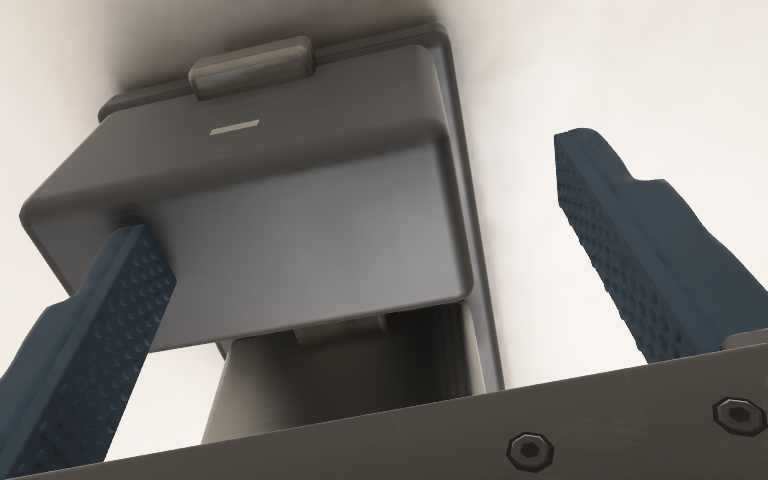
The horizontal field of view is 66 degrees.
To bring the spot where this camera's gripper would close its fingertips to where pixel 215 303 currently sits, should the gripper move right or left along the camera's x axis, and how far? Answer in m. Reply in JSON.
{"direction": "left", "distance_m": 0.040}

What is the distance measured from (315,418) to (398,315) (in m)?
0.059

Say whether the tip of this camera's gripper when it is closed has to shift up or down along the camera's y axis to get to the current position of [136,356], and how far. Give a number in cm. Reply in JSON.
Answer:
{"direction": "down", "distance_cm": 3.4}

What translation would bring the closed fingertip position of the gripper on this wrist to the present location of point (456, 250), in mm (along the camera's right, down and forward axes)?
(27, 10, 5)

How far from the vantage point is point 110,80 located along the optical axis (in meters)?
0.229

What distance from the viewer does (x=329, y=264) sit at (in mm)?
161

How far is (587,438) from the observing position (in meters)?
0.061

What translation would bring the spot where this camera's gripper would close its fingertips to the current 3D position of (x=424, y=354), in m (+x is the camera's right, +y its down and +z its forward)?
(0.024, 0.052, 0.080)

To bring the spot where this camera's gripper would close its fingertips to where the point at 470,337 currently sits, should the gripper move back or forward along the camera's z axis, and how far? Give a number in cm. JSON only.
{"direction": "forward", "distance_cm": 8.4}

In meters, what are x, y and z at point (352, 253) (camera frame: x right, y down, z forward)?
(-0.008, 0.004, 0.159)

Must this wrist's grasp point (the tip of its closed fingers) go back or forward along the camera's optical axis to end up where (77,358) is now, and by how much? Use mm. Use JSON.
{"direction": "back", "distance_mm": 39}

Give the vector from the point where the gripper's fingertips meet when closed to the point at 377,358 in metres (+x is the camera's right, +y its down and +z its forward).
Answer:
(0.005, 0.055, 0.084)

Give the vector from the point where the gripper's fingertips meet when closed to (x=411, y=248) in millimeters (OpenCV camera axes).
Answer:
(15, 10, 4)

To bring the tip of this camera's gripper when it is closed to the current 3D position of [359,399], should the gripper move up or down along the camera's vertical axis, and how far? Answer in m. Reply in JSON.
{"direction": "down", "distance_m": 0.067}

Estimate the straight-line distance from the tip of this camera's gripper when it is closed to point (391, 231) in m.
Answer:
0.011

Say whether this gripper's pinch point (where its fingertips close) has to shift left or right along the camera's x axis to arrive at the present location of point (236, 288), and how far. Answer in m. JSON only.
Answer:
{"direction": "left", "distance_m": 0.033}

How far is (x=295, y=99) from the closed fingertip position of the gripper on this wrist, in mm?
43

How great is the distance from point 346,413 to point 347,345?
0.117ft

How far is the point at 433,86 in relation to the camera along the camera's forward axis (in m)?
0.163

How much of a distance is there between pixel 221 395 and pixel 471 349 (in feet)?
0.336
